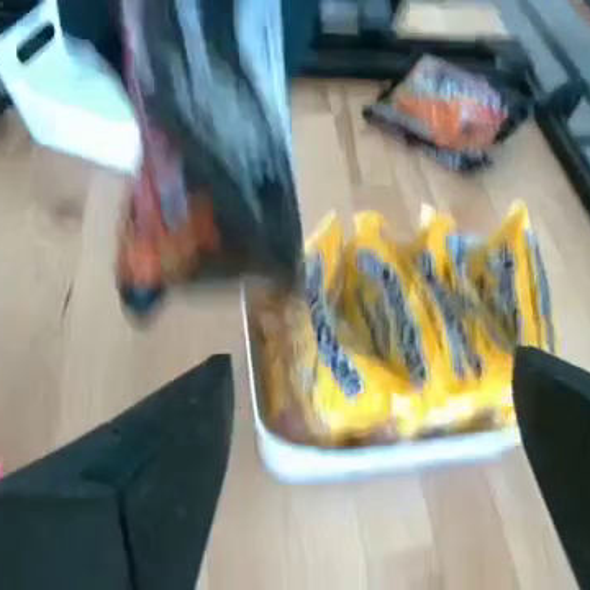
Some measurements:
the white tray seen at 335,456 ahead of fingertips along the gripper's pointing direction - 5.9 inches.
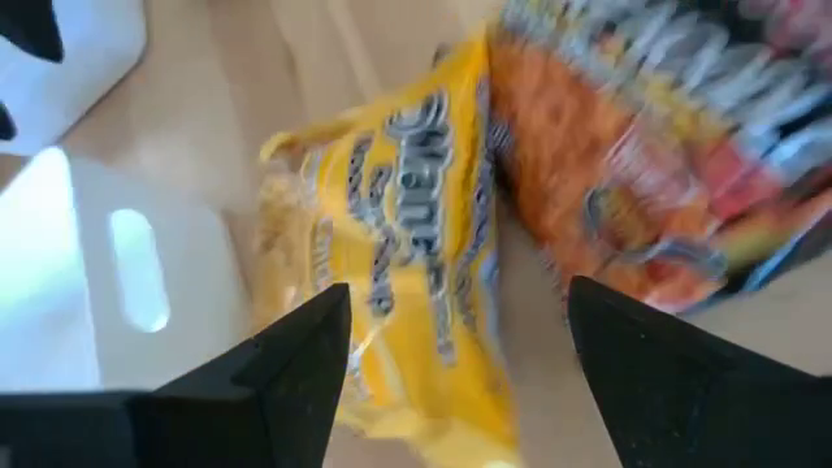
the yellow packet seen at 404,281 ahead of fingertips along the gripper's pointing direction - 0.9 inches.
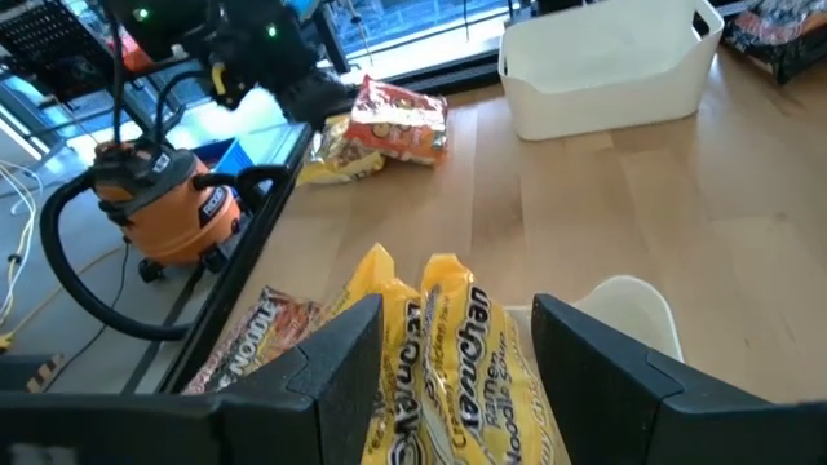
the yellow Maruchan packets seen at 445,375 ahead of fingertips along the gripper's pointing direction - 1.9 inches.
